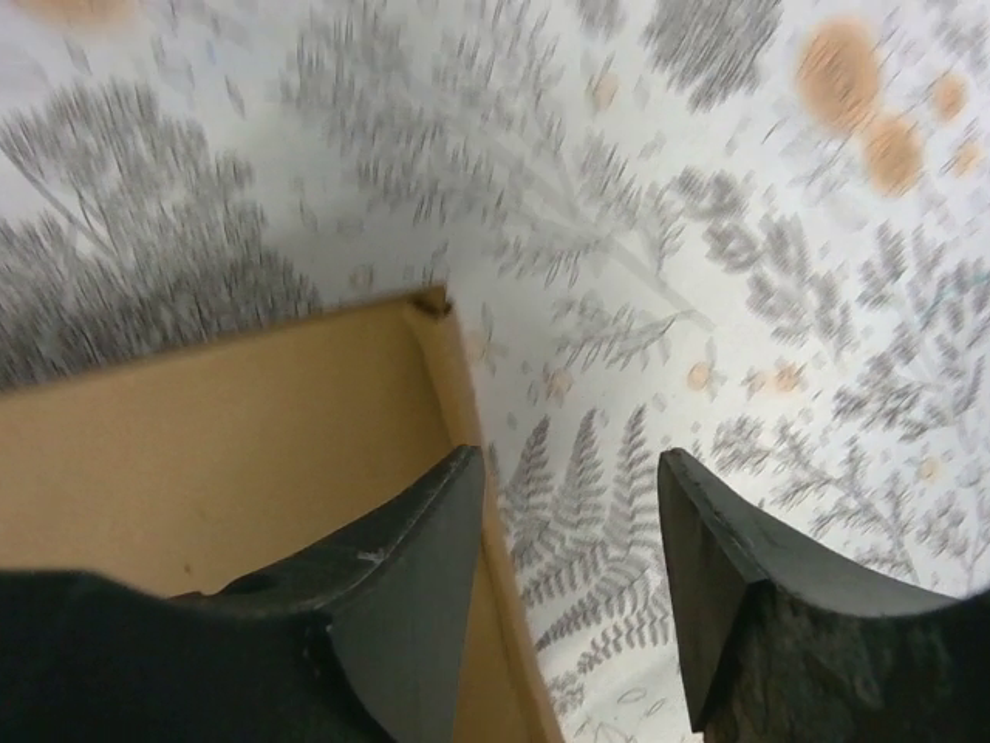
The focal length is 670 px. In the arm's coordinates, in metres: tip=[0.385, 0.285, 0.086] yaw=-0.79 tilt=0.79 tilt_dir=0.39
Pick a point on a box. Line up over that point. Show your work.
Box: pixel (160, 471)
Where the gripper would land: (484, 397)
Gap right in the picture ≈ -0.098 m
Gap up in the picture ≈ -0.015 m
Picture right, in the arm's axes = (cos(yaw), sin(yaw)) = (cos(-0.79), sin(-0.79)) = (0.704, -0.710)
Picture up, in the arm's axes = (-sin(yaw), cos(yaw)) = (0.710, 0.704)
Move = gap right · picture right + gap up · picture up = -0.098 · (0.704, -0.710) + (-0.015) · (0.710, 0.704) = (-0.080, 0.059) m
Goal = tip + move = (0.385, 0.285) + (-0.080, 0.059) = (0.305, 0.344) m
Length of the move = √((-0.080)² + 0.059²) = 0.099 m
Lined up before the move (within 0.02 m)? 0.099 ≥ 0.02, so no
